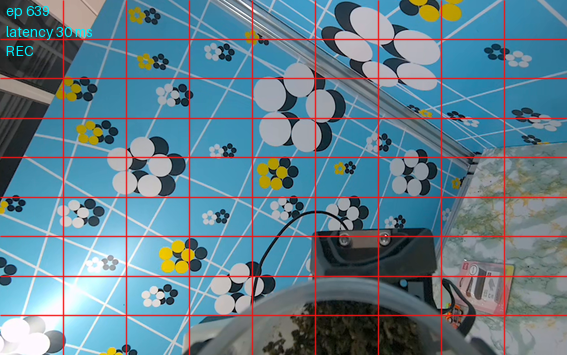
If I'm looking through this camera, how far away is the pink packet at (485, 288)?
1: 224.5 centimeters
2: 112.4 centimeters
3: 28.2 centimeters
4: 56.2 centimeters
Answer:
4
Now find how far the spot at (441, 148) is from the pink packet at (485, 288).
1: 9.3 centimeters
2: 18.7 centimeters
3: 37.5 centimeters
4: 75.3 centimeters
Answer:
3
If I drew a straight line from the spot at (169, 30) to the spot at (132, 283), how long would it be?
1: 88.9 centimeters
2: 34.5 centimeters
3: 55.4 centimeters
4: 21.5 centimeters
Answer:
3
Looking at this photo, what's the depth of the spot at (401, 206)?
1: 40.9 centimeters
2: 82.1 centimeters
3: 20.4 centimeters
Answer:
2
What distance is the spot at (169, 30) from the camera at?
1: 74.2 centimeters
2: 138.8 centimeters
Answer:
1
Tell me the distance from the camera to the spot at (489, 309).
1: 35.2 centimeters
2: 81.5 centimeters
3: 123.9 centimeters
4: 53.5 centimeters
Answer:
4
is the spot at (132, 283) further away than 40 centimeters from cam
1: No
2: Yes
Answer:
2
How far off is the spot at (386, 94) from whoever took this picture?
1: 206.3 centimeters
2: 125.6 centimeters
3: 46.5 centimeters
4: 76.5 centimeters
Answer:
4
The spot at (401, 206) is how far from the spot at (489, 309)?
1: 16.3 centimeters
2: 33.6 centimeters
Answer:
2
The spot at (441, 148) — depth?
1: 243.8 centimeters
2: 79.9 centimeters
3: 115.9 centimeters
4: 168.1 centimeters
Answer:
2
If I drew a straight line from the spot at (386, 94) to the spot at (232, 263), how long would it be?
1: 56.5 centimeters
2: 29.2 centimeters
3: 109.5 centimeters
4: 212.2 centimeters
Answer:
1
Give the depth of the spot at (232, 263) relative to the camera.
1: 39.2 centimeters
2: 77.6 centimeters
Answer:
2
